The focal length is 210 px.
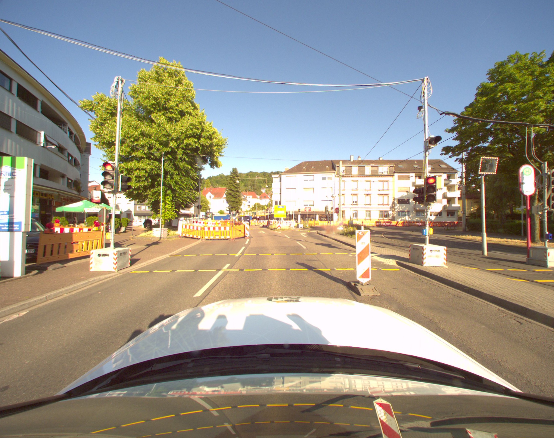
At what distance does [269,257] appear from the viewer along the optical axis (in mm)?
8213

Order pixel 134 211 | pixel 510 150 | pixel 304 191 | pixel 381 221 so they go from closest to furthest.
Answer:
pixel 510 150
pixel 381 221
pixel 304 191
pixel 134 211

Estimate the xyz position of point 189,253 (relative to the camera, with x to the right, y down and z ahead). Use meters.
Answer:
(-4.26, 1.62, 9.62)

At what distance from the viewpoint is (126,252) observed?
22.0 ft

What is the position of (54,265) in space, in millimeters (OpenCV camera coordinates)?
(-6967, 1447, 6372)

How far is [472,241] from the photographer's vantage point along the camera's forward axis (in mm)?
15076

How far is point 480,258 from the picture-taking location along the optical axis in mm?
8540

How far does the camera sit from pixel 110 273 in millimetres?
5914

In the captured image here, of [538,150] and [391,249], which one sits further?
[538,150]

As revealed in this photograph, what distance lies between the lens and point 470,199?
5375cm

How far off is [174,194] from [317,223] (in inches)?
1188

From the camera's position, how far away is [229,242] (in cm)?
1364

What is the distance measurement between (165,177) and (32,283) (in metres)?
13.7

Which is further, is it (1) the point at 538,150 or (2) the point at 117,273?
(1) the point at 538,150

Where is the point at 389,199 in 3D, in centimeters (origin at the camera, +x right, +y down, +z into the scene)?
(2468, -419, 4693)

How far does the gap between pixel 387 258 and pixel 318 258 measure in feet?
8.08

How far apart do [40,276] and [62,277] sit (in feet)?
1.77

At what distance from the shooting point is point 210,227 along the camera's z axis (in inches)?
603

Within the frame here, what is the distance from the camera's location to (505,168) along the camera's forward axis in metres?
14.7

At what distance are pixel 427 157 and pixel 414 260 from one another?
3.34 m

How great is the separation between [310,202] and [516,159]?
120 feet

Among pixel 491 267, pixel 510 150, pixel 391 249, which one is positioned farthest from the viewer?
pixel 510 150

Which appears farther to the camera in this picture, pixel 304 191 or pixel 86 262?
pixel 304 191
